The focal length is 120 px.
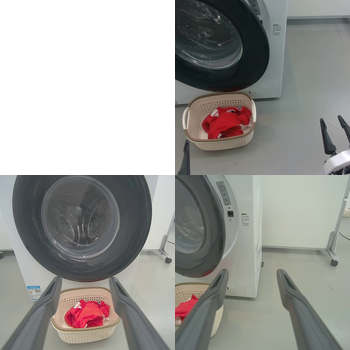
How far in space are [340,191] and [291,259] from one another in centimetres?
58.7

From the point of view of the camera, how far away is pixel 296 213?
0.99 meters

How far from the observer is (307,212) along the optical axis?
0.98 metres

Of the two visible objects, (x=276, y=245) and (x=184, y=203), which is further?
(x=276, y=245)

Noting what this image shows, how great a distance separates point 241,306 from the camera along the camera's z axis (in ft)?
2.14

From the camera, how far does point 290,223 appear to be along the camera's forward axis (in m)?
1.04

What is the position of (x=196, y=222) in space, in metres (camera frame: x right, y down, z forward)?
(-0.285, -0.174, 0.506)

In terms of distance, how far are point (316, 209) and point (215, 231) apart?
84.9 centimetres

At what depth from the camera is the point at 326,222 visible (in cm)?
101.3

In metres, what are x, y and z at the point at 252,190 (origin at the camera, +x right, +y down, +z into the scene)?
(-0.031, -0.235, 0.402)

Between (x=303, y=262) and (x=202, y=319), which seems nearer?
(x=202, y=319)

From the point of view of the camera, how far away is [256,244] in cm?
55.0

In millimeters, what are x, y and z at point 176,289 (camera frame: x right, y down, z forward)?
(-424, 132, 567)

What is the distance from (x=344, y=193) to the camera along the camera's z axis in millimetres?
890

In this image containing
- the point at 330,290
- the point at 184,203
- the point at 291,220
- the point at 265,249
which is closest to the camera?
the point at 184,203

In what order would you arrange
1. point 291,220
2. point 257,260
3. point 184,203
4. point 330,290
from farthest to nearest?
point 291,220
point 330,290
point 257,260
point 184,203

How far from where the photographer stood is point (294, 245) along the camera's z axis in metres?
1.15

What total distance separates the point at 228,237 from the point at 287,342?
49.1cm

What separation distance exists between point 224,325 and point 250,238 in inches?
16.17

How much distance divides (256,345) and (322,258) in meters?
0.93

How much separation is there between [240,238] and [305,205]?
2.298 ft

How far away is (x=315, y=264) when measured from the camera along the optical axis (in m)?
1.07
